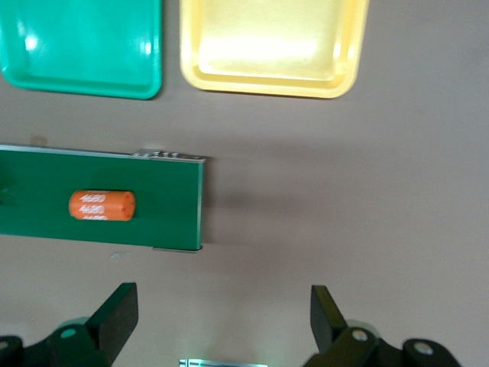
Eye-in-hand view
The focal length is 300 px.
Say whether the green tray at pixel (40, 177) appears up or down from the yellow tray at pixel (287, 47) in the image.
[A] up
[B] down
B
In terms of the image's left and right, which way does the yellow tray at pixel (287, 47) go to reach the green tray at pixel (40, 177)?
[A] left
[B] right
A
